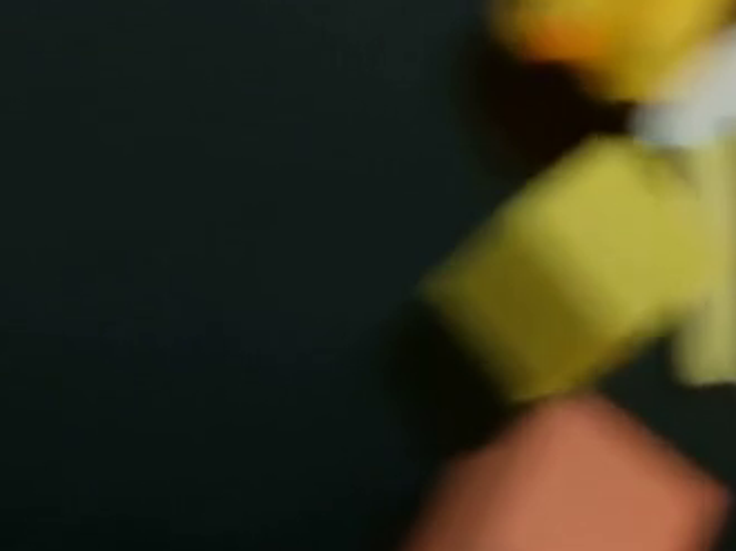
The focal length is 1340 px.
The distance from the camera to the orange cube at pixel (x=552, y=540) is 0.231 meters.
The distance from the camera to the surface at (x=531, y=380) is 0.280 meters.
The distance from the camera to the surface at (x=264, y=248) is 0.278 meters.
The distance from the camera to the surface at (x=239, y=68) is 0.298 meters.
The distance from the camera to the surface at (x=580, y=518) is 0.235 meters.
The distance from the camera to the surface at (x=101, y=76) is 0.282 meters.
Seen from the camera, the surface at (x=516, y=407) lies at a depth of 0.286 meters.
